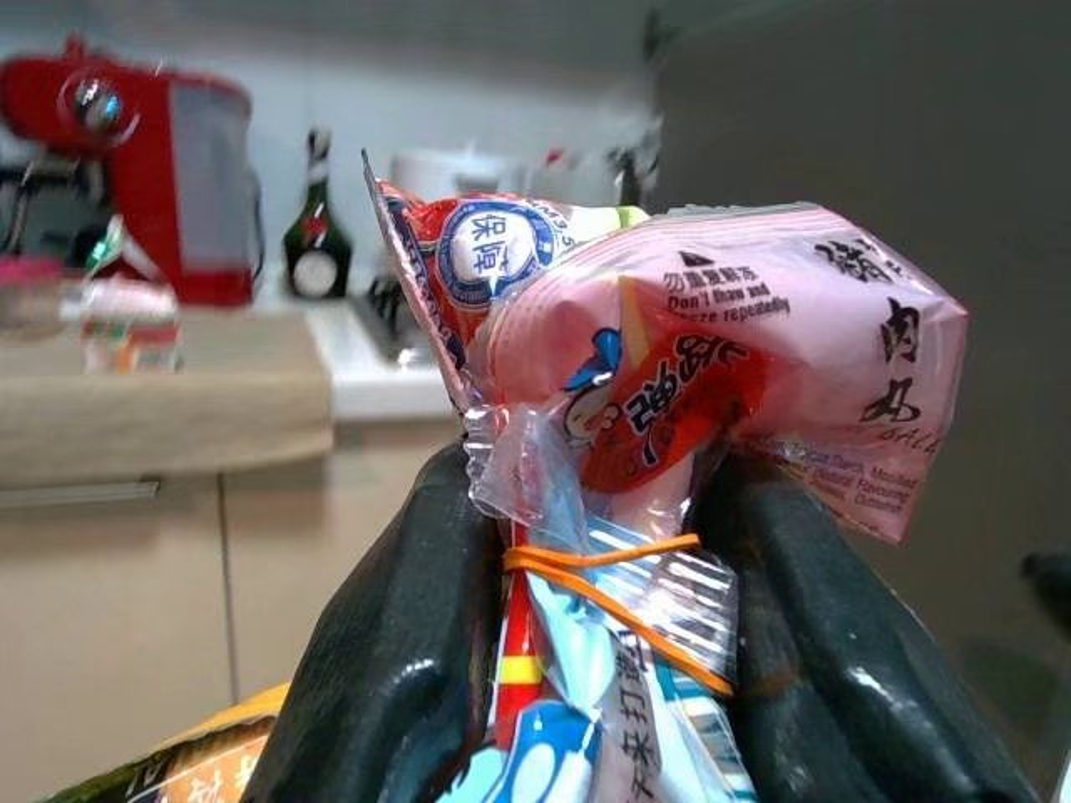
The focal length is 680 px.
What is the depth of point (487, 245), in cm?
7.9
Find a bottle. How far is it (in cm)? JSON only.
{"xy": [318, 250], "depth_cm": 95.8}
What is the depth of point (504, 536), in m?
0.069
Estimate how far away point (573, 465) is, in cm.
7.1
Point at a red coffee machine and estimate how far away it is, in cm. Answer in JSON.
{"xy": [164, 129], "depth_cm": 79.3}
